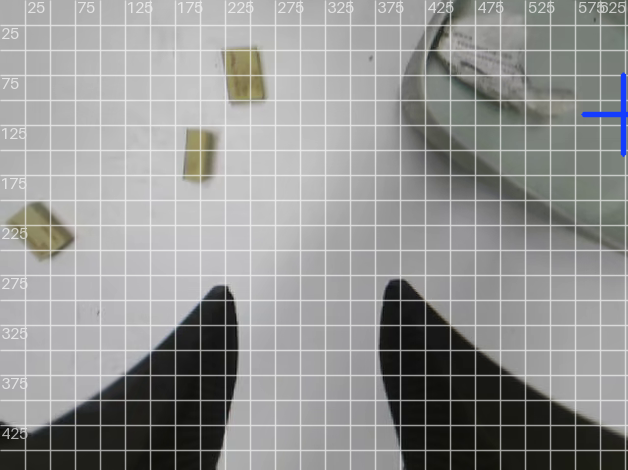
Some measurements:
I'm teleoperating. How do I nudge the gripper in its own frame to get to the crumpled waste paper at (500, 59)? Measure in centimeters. You'd move 11.6 cm to the right, 3.9 cm up and 19.8 cm forward.
